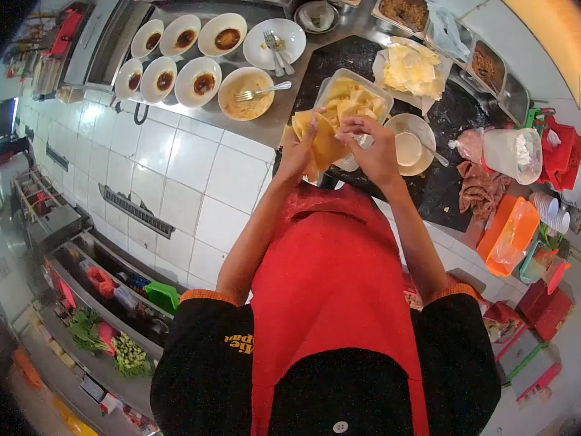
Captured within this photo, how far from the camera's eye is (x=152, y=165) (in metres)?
1.555

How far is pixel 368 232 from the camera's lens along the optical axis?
42.8 cm

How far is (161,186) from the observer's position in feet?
5.281

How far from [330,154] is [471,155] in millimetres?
484

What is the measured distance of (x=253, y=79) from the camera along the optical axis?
1.786ft

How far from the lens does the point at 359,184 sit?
0.630 m

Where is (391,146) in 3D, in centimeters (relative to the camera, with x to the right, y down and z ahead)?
(17.1, -12.3, 34.1)

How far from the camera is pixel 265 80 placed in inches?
20.38

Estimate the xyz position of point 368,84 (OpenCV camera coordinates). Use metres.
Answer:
(0.199, -0.350, 0.486)

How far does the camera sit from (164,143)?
1.529m

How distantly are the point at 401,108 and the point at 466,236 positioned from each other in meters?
0.522

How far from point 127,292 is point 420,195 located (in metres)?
2.196

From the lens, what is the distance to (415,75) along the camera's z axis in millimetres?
429

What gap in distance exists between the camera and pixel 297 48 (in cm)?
49.1

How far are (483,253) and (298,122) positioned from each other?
31.08 inches

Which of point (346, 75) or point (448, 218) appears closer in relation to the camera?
point (346, 75)

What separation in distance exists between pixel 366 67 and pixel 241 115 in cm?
37.7

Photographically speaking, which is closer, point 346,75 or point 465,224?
point 346,75

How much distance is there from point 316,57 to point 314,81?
0.079 metres

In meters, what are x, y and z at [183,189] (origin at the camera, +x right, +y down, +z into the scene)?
(-0.839, -0.224, 1.607)
